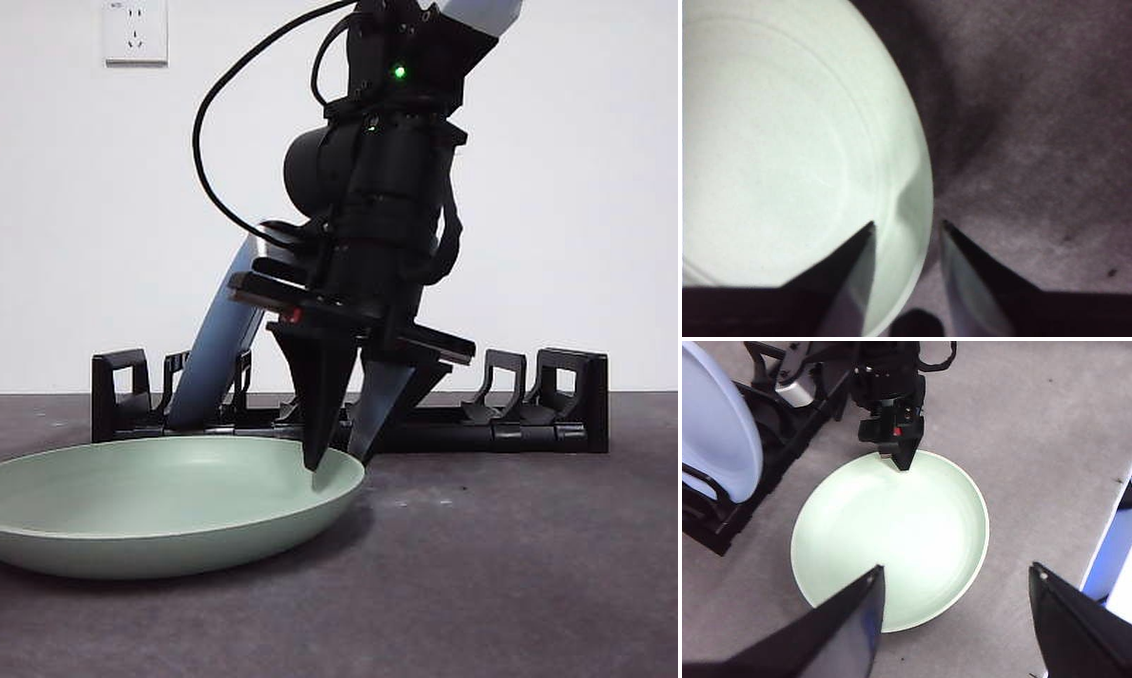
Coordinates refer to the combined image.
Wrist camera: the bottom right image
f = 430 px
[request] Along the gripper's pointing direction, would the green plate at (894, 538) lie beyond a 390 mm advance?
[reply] No.
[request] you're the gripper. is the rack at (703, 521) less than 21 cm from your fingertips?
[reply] No.
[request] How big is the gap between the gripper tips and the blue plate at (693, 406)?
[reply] About 43.5 cm.
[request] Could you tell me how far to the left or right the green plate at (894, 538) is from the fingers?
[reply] Left: 6.6 cm.
